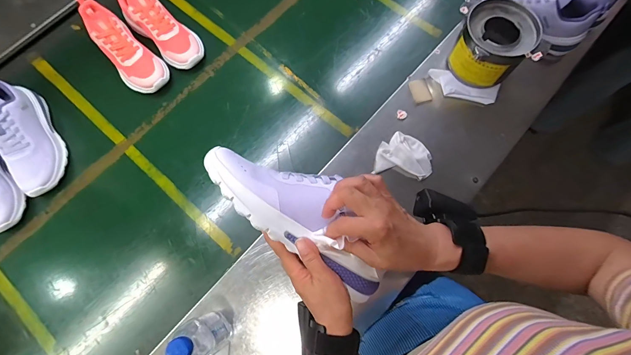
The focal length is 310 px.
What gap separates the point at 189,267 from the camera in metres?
0.631

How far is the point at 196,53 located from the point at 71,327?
2.037 ft

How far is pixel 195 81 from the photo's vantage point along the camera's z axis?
742 millimetres

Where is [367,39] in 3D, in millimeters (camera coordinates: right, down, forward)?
(131, -345, 783)

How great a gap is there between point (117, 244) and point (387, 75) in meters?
0.709

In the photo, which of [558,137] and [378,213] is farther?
[558,137]

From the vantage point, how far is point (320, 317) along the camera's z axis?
13.36 inches

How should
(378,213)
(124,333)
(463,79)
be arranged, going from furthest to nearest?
1. (463,79)
2. (124,333)
3. (378,213)

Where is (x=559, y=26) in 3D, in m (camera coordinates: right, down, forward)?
(0.523, -0.324, 0.674)

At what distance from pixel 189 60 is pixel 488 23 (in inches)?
25.55

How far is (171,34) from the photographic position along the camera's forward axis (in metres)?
0.710

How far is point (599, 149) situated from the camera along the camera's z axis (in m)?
1.251

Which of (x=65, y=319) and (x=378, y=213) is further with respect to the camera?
(x=65, y=319)

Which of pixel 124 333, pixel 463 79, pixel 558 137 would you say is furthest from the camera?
pixel 558 137

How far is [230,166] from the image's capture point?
0.364 metres

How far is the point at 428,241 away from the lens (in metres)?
0.325

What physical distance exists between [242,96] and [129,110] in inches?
10.44

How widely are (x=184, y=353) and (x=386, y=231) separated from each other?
32.5 cm

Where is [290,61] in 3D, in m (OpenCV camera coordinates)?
(-0.060, -0.282, 0.765)

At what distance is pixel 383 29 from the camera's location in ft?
2.598

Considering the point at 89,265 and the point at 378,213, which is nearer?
the point at 378,213

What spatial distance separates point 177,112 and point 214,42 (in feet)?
0.662

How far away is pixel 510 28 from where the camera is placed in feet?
2.098
